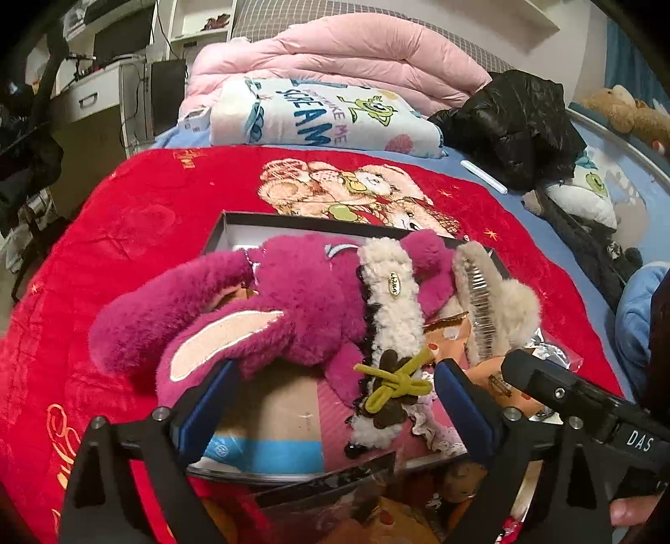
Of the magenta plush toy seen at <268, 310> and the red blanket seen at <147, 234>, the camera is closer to the magenta plush toy.
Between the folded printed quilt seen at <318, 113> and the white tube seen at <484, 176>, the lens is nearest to the folded printed quilt.
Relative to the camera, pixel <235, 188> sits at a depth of 12.4 in.
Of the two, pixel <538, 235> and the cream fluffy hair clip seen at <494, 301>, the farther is pixel <538, 235>.
